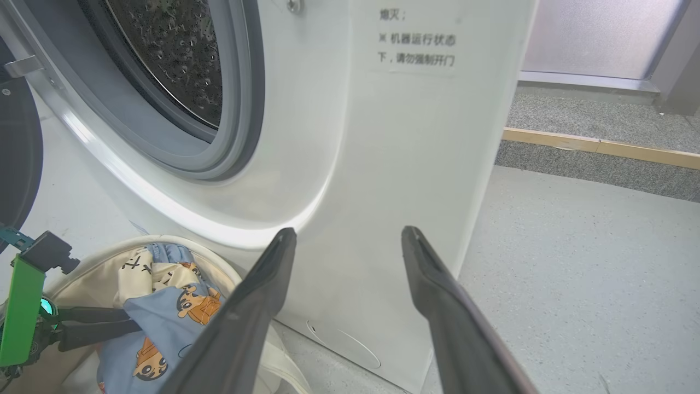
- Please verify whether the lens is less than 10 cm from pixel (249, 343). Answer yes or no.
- yes
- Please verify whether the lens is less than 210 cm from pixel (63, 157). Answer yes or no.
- yes
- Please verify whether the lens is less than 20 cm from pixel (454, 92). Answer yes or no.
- yes
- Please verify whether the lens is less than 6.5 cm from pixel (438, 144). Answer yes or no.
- no
